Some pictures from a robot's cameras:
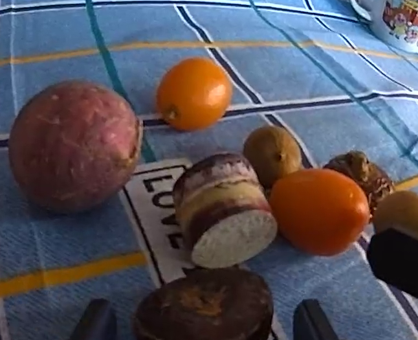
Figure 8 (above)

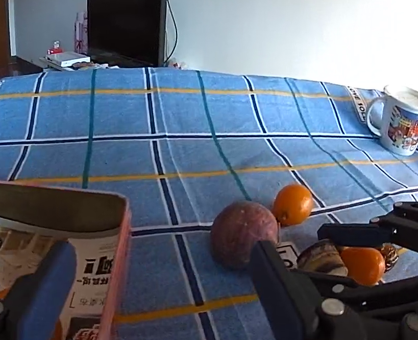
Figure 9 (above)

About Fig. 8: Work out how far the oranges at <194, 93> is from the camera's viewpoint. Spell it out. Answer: Nineteen centimetres
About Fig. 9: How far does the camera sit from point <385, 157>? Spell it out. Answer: Forty-four centimetres
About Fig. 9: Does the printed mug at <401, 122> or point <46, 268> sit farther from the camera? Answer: The printed mug at <401, 122>
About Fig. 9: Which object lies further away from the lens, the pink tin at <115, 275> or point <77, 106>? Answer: Point <77, 106>
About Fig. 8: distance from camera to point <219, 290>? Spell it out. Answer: Eleven centimetres
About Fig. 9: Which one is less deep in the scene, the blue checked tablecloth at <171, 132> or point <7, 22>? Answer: The blue checked tablecloth at <171, 132>
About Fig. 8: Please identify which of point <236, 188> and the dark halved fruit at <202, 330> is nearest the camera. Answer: The dark halved fruit at <202, 330>
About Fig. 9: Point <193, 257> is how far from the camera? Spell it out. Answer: Twenty-three centimetres
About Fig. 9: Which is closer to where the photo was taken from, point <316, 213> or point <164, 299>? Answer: Point <164, 299>
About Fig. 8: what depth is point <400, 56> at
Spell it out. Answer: Thirty-eight centimetres
